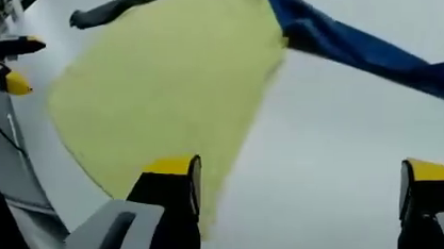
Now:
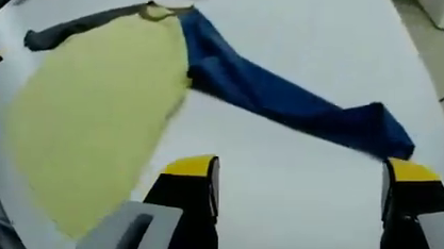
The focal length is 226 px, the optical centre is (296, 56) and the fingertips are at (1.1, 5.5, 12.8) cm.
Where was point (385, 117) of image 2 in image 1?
out of view
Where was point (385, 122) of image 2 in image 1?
out of view
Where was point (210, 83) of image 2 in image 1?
[310, 41]
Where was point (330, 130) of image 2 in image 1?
[426, 83]
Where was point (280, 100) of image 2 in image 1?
[379, 57]
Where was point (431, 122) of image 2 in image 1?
out of view
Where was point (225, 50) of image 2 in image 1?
[315, 12]
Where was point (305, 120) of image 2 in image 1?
[403, 74]
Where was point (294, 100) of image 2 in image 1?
[391, 56]
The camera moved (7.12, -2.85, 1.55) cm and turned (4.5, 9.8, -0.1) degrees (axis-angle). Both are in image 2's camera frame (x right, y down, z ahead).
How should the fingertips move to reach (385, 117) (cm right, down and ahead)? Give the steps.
Match in image 1: out of view, so can't triangulate
Depth ≈ 21.4 cm
Right of the camera ≈ 9.3 cm
Down from the camera ≈ 6.3 cm
From the fingertips = (right, down, depth) − fingertips = (9.3, 6.3, 21.4) − (1.1, 5.5, 12.8) = (8.2, 0.8, 8.6) cm
Between the fingers? no
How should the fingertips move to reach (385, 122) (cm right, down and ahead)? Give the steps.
Match in image 1: out of view, so can't triangulate
Depth ≈ 21.2 cm
Right of the camera ≈ 9.1 cm
Down from the camera ≈ 6.8 cm
From the fingertips = (right, down, depth) − fingertips = (9.1, 6.8, 21.2) − (1.1, 5.5, 12.8) = (8.0, 1.3, 8.4) cm
Between the fingers? no
